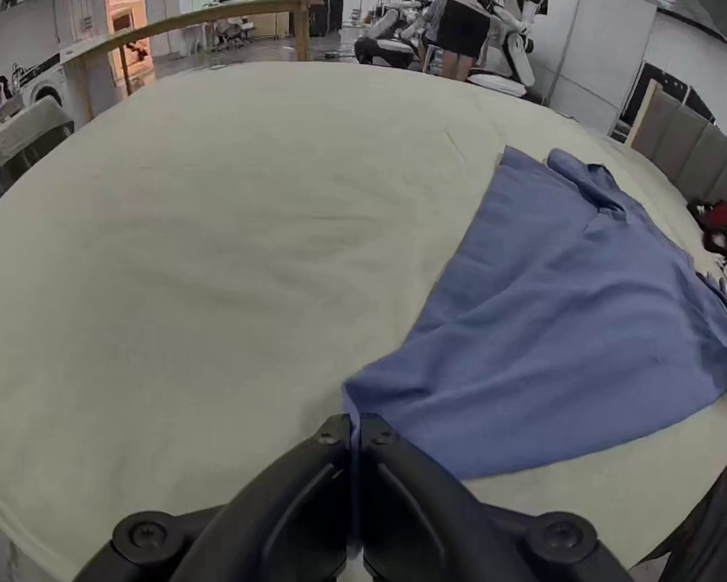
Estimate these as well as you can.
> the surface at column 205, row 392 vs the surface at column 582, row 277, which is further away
The surface at column 582, row 277
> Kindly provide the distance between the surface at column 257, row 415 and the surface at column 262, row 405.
Approximately 0.6 cm
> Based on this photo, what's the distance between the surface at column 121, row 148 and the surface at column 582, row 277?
Approximately 63.3 cm
